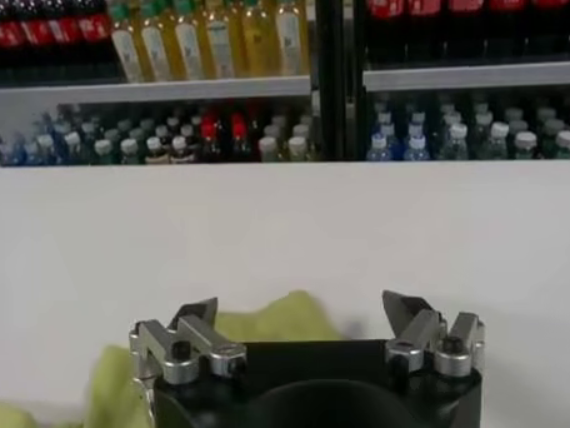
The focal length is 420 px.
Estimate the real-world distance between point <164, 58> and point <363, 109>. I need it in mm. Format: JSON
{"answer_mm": 435}
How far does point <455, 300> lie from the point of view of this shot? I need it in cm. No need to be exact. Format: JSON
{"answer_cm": 24}
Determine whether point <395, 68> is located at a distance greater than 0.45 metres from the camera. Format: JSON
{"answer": true}
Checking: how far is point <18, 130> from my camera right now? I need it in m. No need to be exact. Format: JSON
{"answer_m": 1.14}
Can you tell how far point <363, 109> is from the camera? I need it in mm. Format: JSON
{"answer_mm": 820}
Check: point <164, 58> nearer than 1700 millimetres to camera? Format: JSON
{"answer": true}
